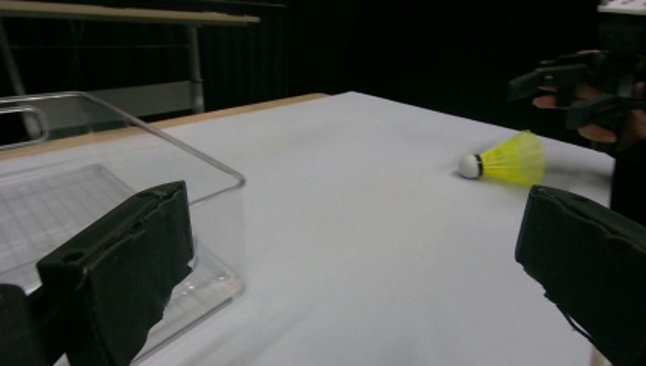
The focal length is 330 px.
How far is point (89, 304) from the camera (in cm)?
5.5
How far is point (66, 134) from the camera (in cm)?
32.1
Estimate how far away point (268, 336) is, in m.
0.183
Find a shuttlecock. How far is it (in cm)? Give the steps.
Pixel: (506, 160)
Edge pixels: (460, 159), (544, 159)
Span in the image = 544 - 460 = 84 px
True span ~ 9.0 cm
Depth = focal length * true span / span in the image = 330 * 9.0 / 84 = 35.4 cm
